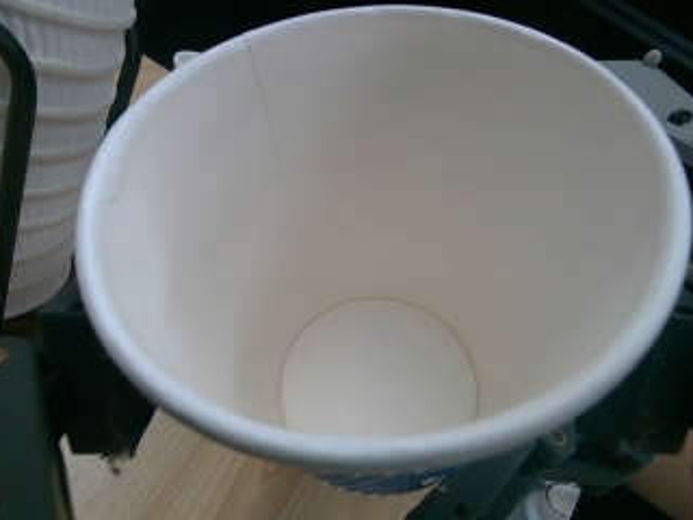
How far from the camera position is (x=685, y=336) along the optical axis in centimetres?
6.4

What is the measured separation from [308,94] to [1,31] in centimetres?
8.9

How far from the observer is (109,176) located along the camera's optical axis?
0.066 metres

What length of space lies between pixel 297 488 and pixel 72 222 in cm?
14.5

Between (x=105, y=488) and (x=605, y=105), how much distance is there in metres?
0.186

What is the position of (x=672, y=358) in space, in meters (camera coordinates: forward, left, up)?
(0.066, -0.045, -0.014)

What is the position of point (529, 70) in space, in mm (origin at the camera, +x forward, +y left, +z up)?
(79, -30, 32)

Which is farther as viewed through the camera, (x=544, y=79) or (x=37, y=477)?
(x=544, y=79)

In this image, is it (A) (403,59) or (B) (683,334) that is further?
(A) (403,59)

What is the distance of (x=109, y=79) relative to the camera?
158 mm

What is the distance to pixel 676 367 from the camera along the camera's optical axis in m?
0.066

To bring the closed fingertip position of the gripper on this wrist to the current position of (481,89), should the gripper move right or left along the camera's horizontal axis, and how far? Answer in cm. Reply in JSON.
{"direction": "right", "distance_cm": 2.4}

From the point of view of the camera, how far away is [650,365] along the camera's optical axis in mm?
67

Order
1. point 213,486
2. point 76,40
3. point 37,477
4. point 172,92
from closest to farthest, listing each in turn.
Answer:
point 37,477 < point 172,92 < point 76,40 < point 213,486

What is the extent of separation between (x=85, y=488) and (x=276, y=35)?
0.162 metres

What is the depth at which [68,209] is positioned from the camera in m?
0.174

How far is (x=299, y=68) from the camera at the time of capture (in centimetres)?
8.6

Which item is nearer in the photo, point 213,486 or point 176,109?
point 176,109

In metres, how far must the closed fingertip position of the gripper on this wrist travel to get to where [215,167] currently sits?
0.036

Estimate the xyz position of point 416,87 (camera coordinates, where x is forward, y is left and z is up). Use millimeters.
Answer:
(90, -13, 33)

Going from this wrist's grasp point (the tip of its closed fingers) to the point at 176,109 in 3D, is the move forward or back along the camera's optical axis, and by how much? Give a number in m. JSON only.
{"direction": "back", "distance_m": 0.031}

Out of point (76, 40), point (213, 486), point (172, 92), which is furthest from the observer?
point (213, 486)

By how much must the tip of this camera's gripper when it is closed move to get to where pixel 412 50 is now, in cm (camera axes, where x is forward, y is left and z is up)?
(-2.1, -1.1, 3.4)

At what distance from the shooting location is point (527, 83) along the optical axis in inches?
3.17

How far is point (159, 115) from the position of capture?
7.4 cm

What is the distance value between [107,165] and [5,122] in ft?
0.321
